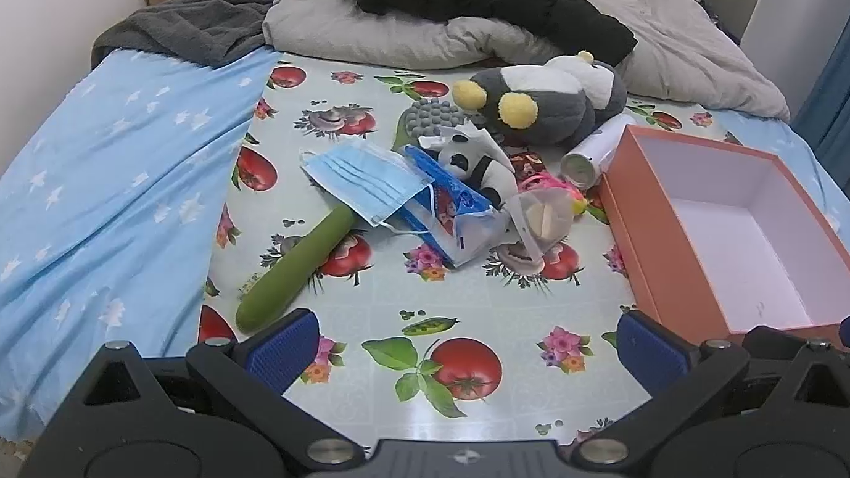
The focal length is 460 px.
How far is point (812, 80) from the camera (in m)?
2.00
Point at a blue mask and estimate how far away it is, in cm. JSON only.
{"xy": [363, 184], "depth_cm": 54.9}
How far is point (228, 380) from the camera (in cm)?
7.3
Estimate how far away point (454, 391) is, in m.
0.41
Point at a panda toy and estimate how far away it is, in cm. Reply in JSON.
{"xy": [477, 165], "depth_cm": 57.2}
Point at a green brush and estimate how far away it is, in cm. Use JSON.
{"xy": [298, 264], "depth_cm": 45.0}
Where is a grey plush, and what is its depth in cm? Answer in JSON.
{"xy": [544, 103], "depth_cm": 63.6}
